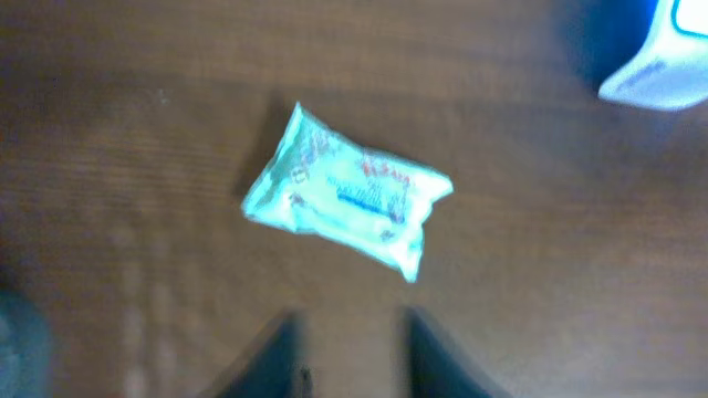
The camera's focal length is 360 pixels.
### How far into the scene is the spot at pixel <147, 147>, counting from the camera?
Around 26.3 cm

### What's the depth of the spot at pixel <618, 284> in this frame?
Around 29.2 cm

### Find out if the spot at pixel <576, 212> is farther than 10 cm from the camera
Yes

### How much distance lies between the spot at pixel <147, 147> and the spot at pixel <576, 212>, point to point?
Around 34.3 cm

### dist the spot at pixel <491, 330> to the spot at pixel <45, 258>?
Around 32.4 cm

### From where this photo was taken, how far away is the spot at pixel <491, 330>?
Around 27.4 cm

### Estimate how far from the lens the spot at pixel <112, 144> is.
Around 26.1 cm

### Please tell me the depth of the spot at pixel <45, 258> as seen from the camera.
Around 24.3 cm

